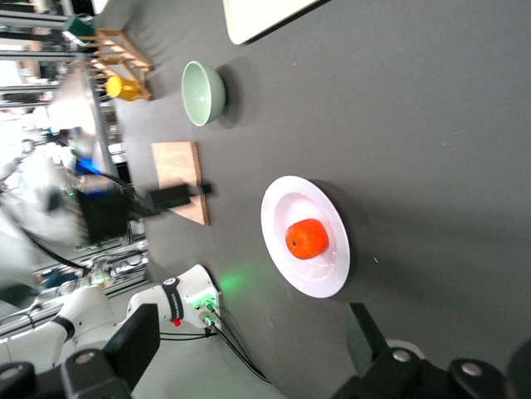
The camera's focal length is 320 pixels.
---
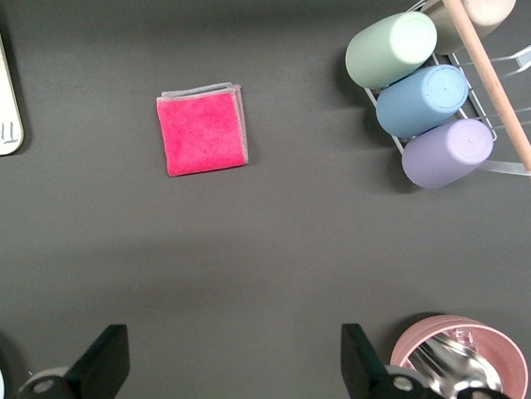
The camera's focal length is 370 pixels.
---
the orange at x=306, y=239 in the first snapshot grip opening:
2.7in
